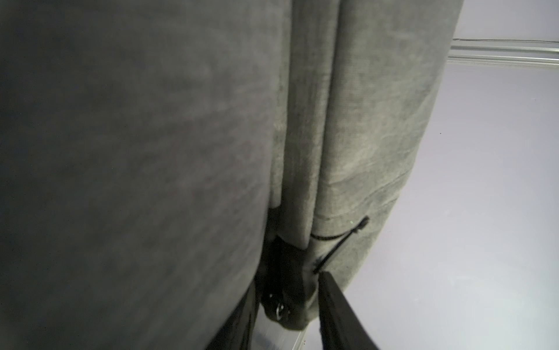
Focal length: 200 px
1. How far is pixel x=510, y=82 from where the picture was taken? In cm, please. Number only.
44.4
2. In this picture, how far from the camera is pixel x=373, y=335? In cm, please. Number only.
60.4
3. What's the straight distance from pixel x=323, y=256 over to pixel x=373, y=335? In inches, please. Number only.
28.7
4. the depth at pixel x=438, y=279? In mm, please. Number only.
528
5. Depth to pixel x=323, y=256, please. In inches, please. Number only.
3.4
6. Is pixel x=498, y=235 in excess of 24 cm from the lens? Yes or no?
Yes.
